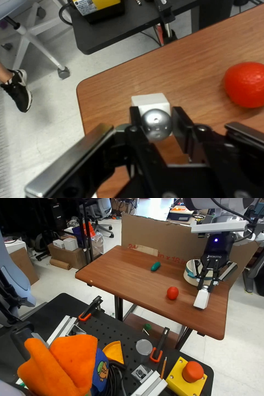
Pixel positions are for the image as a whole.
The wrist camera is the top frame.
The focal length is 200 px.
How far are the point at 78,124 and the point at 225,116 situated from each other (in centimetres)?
95.3

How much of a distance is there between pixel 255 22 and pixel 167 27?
0.395ft

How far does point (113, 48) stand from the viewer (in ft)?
3.774

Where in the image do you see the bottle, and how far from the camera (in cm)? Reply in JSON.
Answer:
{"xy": [151, 100], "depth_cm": 18.3}

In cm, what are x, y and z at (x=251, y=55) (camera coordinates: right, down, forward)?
(13.0, -4.8, 22.6)

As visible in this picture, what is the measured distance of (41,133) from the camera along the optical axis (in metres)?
1.124

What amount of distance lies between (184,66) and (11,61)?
145.9cm

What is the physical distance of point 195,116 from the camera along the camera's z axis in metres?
0.224

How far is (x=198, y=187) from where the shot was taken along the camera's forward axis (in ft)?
0.276

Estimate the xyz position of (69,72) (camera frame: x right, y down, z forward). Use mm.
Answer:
(-372, -161, 1189)

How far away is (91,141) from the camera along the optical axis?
0.112 m

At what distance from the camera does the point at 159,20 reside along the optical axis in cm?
33.5

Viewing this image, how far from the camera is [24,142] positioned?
1.134 m

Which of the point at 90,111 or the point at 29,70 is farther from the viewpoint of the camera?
the point at 29,70

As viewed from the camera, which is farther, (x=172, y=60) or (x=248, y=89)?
(x=172, y=60)

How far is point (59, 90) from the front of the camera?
1.175 meters

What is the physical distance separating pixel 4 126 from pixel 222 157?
1387 millimetres

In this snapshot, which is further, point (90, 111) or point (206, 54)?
point (90, 111)
